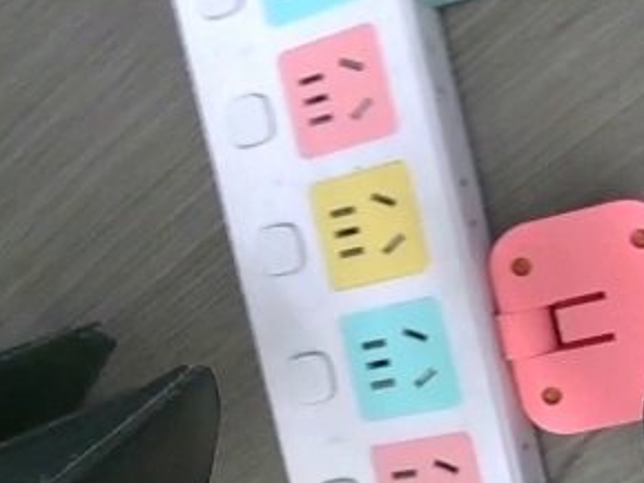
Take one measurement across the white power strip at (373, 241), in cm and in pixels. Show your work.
Physical span ≈ 7.9 cm
Opposite edges: (241, 274), (481, 216)
Span in the image = √((481 − 241)² + (274 − 216)²) = 247 px
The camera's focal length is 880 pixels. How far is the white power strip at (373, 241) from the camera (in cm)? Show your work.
Depth = focal length × physical span / span in the image = 880 × 7.9 / 247 = 28.1 cm
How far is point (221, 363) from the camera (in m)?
0.32
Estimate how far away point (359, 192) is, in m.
0.27
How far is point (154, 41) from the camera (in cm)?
31.7
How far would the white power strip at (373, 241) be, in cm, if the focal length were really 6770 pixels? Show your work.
Depth = focal length × physical span / span in the image = 6770 × 7.9 / 247 = 216.5 cm
